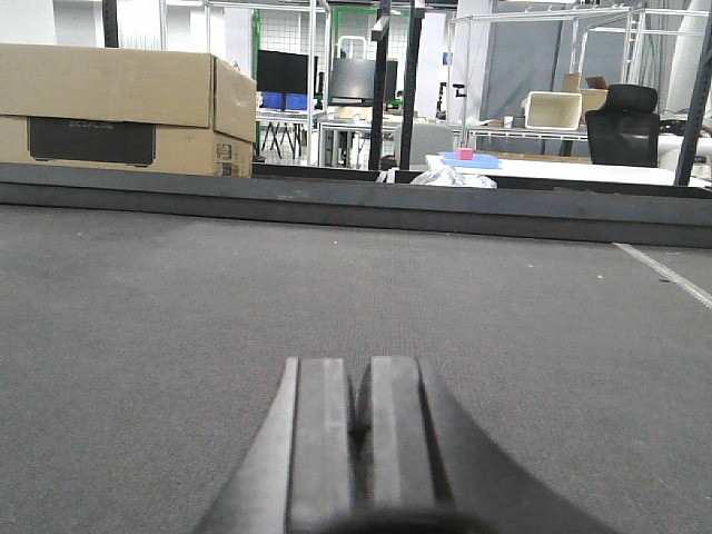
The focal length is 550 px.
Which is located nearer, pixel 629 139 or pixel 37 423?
pixel 37 423

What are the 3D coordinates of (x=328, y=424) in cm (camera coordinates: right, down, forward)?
(-0.4, 2.8, 8.9)

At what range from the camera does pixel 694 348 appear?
55.3 centimetres

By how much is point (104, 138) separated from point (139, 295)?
19.23 inches

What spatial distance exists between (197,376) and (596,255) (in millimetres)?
653

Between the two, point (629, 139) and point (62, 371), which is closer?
point (62, 371)

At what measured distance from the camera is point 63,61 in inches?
38.31

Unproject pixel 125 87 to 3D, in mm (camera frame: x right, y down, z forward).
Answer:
(-404, -284, 972)

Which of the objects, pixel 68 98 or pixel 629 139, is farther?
pixel 629 139

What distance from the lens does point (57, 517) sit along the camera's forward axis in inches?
11.92

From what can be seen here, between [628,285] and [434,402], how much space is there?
72.6 cm

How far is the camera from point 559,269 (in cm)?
78.5

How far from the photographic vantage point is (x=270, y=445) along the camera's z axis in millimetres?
87

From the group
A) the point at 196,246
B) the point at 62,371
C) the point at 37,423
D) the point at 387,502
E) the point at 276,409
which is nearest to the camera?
the point at 387,502

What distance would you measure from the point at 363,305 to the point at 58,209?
0.668 meters

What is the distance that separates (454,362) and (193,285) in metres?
0.335

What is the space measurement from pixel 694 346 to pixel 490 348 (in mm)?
211

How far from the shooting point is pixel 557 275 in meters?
0.758

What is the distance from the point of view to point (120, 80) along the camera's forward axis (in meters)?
0.971

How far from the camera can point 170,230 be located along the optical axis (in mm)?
901

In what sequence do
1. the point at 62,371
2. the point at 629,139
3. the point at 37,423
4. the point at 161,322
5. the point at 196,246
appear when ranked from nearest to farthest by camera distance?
the point at 37,423 < the point at 62,371 < the point at 161,322 < the point at 196,246 < the point at 629,139

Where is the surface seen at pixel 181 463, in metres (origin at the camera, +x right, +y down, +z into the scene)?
(-0.110, 0.137, 0.352)

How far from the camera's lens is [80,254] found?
2.492 feet
